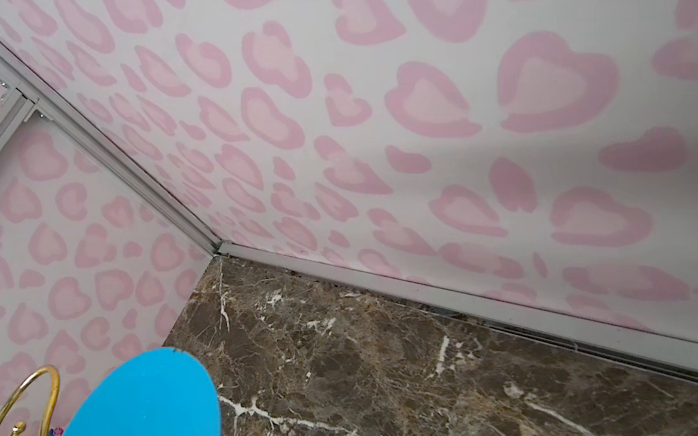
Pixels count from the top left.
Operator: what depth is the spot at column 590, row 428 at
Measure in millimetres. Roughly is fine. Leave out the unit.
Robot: 368
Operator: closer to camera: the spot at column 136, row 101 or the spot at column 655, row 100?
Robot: spot at column 655, row 100
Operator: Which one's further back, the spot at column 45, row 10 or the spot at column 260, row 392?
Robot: spot at column 260, row 392
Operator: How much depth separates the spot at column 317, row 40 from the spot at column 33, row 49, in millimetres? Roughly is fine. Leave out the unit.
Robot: 200
